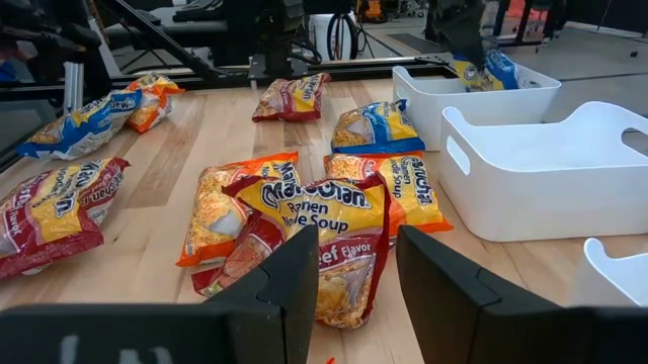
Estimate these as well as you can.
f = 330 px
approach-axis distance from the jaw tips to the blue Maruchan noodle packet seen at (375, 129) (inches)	12.1
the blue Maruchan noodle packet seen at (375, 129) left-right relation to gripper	right
